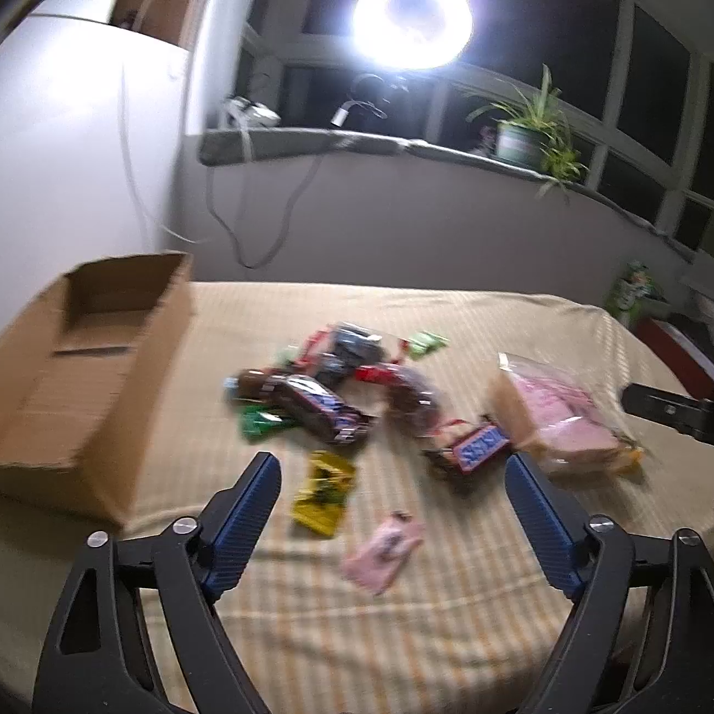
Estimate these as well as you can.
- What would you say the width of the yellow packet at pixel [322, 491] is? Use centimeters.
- around 2.6 cm
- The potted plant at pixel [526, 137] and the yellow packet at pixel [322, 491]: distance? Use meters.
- around 0.830 m
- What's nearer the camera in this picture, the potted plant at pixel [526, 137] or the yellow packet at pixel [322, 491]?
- the yellow packet
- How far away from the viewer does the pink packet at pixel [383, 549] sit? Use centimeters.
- around 15.8 cm
